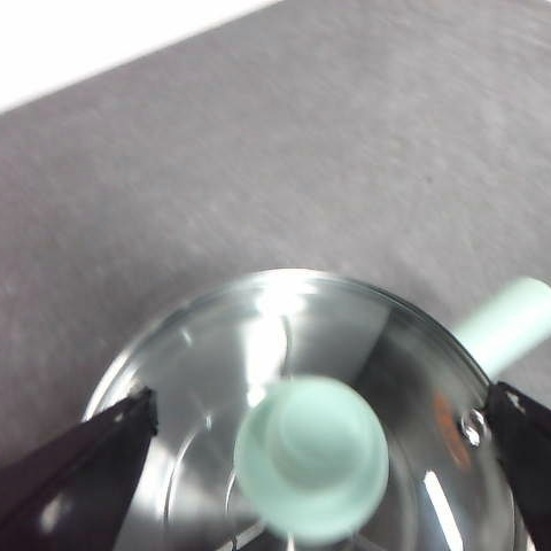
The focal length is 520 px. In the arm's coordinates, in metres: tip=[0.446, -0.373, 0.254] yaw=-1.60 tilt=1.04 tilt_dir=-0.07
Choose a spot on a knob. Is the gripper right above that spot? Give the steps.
Knob: at (311, 460)
Going straight down, the gripper lands at: (319, 448)
Error right in the image ≈ -0.002 m
Error up in the image ≈ -0.003 m
Image right, in the arm's axes = (cos(yaw), sin(yaw)) = (cos(-1.60), sin(-1.60)) = (-0.029, -1.000)
Image up, in the arm's axes = (-sin(yaw), cos(yaw)) = (1.000, -0.029)
Move = error right × image right + error up × image up = -0.002 × (-0.029, -1.000) + (-0.003) × (1.000, -0.029) = (-0.003, 0.002) m
Target = tip + move = (0.446, -0.373) + (-0.003, 0.002) = (0.443, -0.371) m
Distance to move = √((-0.003)² + 0.002²) = 0.004 m
Lined up (within 0.02 m)? 0.004 < 0.02, so yes
